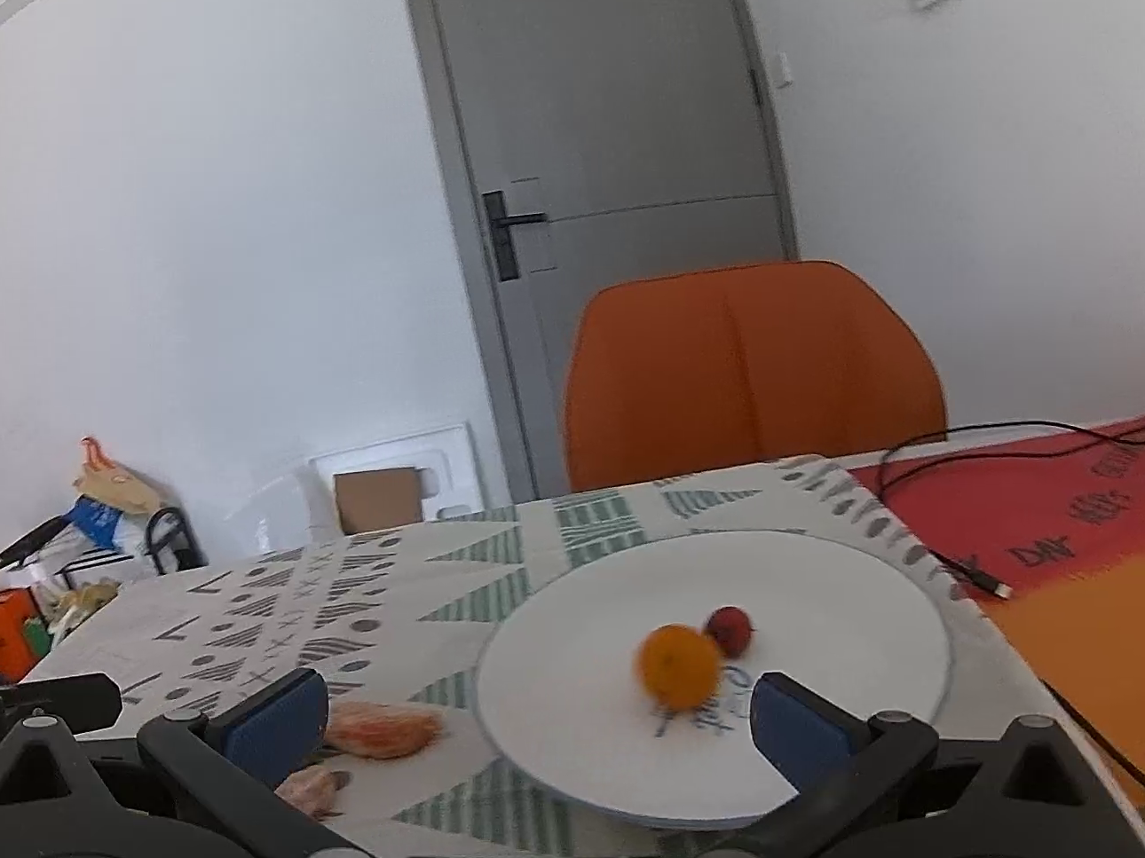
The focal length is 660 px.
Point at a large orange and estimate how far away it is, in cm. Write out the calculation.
Location: (676, 661)
Opposite edges: (651, 694), (709, 637)
Apparent size = √((709 − 651)² + (694 − 637)²) = 81 px
Real size ≈ 3.4 cm
Distance from the camera = focal length × real size / apparent size = 660 × 3.4 / 81 = 27.7 cm
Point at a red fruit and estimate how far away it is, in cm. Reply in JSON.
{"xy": [730, 625], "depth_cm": 30.0}
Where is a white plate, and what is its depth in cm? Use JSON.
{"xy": [563, 705], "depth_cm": 28.7}
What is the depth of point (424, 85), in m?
1.403
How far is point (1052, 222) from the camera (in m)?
0.614
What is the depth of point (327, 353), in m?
1.659
